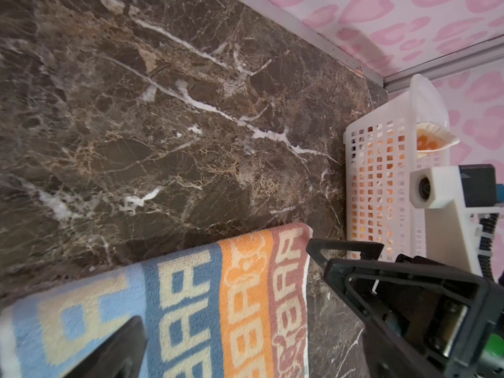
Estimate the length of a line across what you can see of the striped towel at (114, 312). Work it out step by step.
Physical size ≈ 26.5 cm
Edges: (2, 312), (306, 312)
Size in pixels = 306 − 2 = 304 px
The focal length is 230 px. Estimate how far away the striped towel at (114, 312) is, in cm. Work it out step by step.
Distance from the camera = focal length × physical size ÷ size in pixels = 230 × 26.5 ÷ 304 = 20.0 cm
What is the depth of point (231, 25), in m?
0.219
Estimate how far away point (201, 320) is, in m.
0.191
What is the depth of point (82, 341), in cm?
12.9
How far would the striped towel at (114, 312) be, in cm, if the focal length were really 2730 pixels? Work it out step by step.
Distance from the camera = focal length × physical size ÷ size in pixels = 2730 × 26.5 ÷ 304 = 238.0 cm
